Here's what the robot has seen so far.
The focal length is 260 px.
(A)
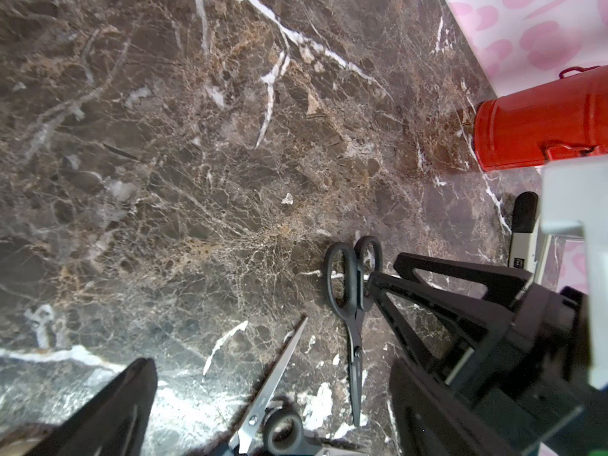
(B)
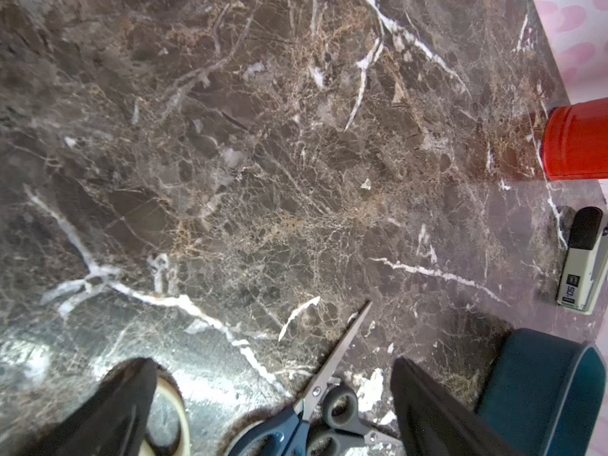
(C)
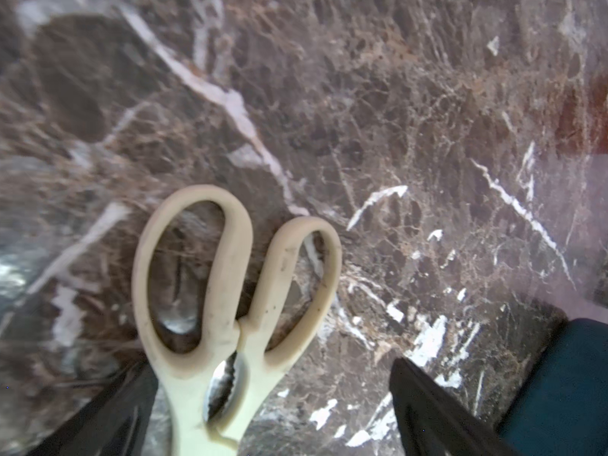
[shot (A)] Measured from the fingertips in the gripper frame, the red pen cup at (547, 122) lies 30.3 centimeters to the right, 5.8 centimeters up and 23.6 centimeters forward.
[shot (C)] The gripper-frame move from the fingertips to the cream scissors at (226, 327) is 1.7 centimeters to the left, 1.3 centimeters up and 0.8 centimeters forward.
